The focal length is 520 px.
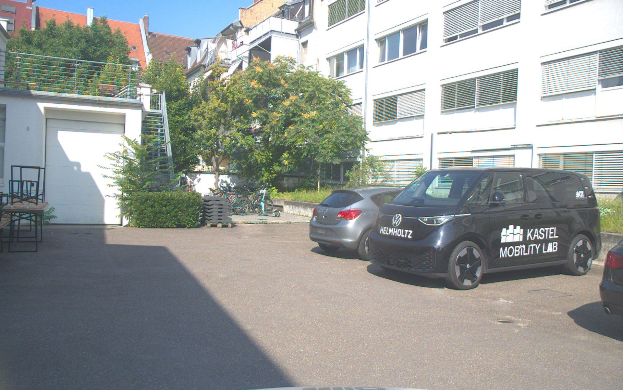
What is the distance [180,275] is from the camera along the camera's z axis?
821cm

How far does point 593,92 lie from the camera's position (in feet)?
56.1

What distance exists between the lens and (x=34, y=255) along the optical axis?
375 inches

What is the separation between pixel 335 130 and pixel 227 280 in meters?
17.2

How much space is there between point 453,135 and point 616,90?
707cm

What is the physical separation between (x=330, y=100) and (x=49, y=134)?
13.7 meters

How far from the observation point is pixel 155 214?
52.8ft

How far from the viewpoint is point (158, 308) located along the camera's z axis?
19.8 ft

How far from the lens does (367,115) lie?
28.3 metres

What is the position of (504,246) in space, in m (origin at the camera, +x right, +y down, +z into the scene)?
(3.06, 0.84, 8.52)

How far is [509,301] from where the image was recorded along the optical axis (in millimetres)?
7384

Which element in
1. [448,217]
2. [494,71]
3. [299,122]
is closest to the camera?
[448,217]

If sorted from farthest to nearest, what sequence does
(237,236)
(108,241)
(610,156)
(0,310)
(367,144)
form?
(367,144), (610,156), (237,236), (108,241), (0,310)

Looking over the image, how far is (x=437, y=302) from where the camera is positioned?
7.12 metres

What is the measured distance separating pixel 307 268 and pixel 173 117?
71.9 ft

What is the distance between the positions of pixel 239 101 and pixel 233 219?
8062 millimetres

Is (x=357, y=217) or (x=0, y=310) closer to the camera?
(x=0, y=310)

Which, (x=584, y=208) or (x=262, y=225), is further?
(x=262, y=225)

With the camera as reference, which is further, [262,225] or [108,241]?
[262,225]

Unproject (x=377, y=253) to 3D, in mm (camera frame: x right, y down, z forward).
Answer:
(1017, 975, 8788)

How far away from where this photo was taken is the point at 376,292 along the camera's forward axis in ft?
25.1

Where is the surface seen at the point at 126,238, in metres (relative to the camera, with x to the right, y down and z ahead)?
(-4.73, 1.11, 13.04)

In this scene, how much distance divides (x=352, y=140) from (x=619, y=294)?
769 inches
